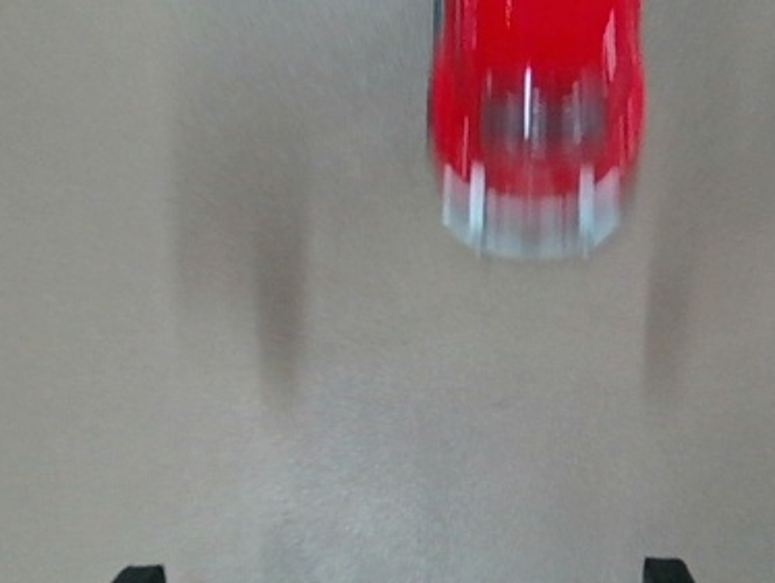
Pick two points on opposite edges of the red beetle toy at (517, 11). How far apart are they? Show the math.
Actual size: about 3.9 cm
Edges: (435, 10), (638, 14)
Size in pixels = sqrt((638 - 435)^2 + (14 - 10)^2) = 203 px
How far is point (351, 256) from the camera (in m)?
0.194
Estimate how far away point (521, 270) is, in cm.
19.4
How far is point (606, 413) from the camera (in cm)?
20.0
